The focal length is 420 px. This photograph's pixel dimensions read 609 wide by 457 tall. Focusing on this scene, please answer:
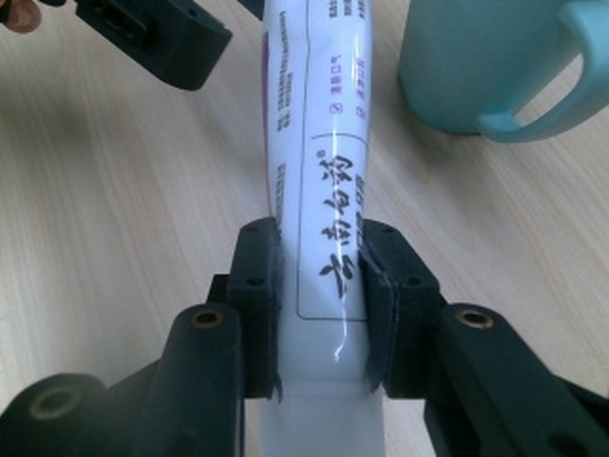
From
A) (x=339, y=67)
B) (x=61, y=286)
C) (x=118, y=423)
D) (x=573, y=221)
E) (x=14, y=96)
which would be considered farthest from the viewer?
(x=14, y=96)

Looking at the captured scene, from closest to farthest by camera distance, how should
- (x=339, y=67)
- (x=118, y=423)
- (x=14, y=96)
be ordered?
1. (x=118, y=423)
2. (x=339, y=67)
3. (x=14, y=96)

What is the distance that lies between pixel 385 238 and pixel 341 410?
0.126ft

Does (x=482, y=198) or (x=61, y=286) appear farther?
(x=482, y=198)

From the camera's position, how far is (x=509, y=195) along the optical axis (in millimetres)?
220

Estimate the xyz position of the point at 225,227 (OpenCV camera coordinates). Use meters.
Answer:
(-0.040, -0.001, 0.208)

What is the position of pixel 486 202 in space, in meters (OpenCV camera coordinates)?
(0.093, -0.013, 0.218)

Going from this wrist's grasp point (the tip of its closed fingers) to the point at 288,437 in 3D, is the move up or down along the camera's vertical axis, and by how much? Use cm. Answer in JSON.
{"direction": "down", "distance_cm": 3.9}

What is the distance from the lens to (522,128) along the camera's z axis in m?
0.180

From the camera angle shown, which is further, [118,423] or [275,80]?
[275,80]

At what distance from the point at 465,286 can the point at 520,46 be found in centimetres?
10.5

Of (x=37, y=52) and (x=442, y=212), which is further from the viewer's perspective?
(x=37, y=52)

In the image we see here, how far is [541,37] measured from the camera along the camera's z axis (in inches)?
6.37

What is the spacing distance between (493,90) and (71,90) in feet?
0.759

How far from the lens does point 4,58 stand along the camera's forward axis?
0.248 metres

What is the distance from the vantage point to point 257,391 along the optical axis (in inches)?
3.12

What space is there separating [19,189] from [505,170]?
0.259 meters

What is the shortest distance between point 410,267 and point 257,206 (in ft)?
0.458

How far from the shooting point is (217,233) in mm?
206

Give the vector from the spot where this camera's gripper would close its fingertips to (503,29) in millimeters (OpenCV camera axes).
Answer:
(75, -83, 50)

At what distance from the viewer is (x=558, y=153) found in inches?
9.08

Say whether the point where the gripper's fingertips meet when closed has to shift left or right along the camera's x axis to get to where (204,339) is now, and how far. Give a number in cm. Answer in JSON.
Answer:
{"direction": "left", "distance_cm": 1.8}

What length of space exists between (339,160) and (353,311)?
0.032 m

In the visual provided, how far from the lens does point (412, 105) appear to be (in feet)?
0.764

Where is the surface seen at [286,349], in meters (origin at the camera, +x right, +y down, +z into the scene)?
(-0.004, 0.026, 0.088)

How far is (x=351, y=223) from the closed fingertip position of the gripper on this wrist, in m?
0.026

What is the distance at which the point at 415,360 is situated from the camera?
7.9cm
